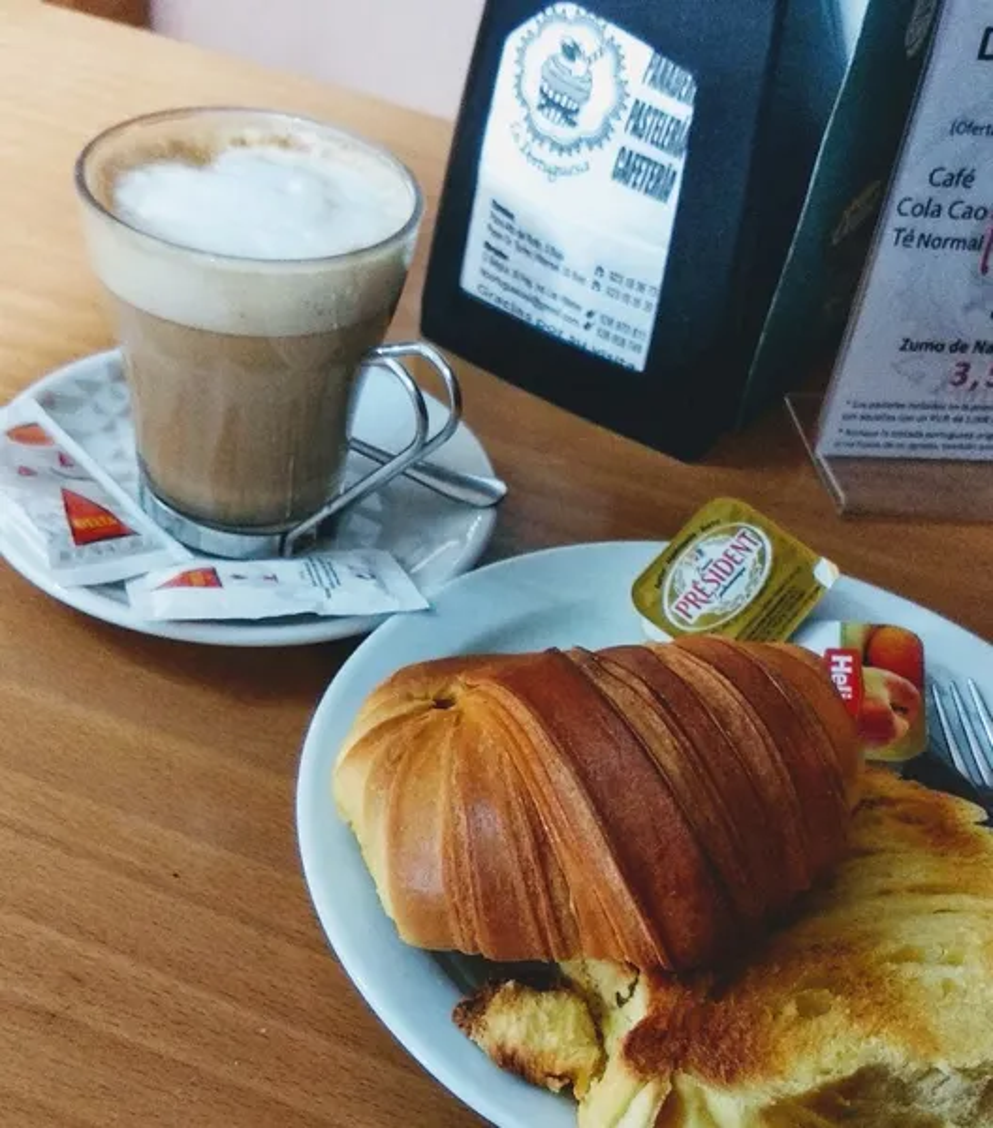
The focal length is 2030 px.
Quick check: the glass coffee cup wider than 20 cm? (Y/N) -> N
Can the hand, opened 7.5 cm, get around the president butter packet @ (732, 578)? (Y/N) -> Y
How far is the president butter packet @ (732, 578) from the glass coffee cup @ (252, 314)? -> about 13.8 cm
